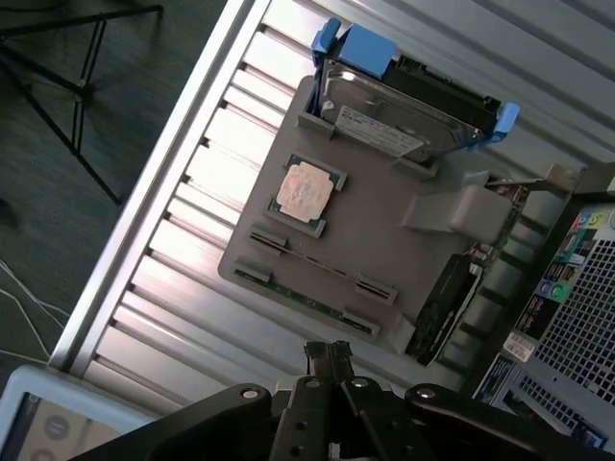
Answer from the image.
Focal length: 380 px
Q: Please tell me the depth of the spot at <587, 329> as seen from the camera. Answer in centimeters.
A: Roughly 27.7 centimeters.
Q: distance the grey tray @ <370, 235> and the spot at <245, 17>
Answer in centimeters.
A: Roughly 23.6 centimeters.
